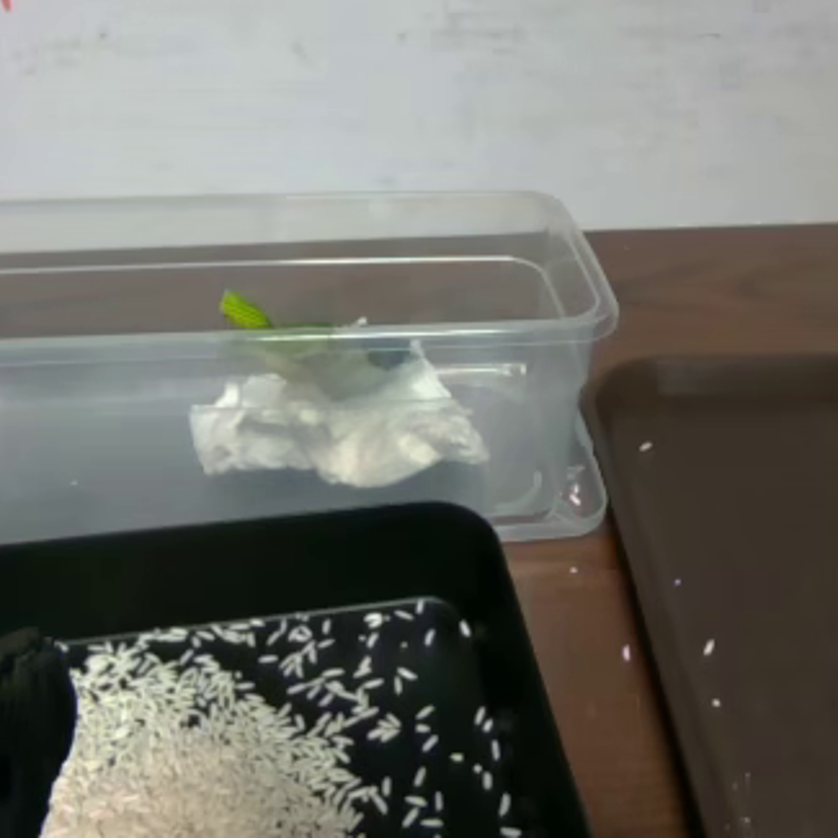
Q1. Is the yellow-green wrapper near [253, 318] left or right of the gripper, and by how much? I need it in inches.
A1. 3 in to the left.

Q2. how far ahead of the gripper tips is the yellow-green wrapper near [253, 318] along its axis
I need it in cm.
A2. 21 cm.

